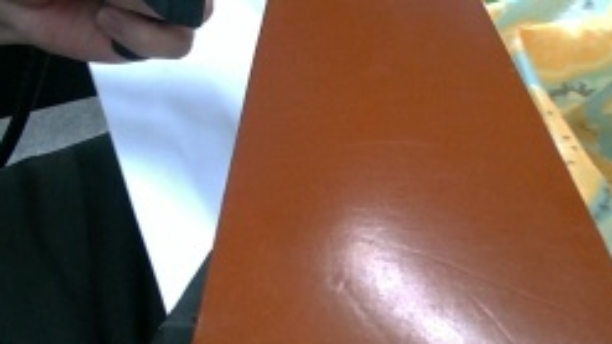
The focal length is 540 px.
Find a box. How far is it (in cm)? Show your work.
Location: (410, 206)
Edge pixels: (216, 242), (603, 242)
Apparent span = 603 - 216 = 387 px
Actual span ≈ 5.5 cm
Depth = focal length × actual span / apparent span = 540 × 5.5 / 387 = 7.7 cm
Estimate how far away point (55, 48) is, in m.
0.280
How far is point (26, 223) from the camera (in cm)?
36.6
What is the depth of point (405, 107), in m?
0.099
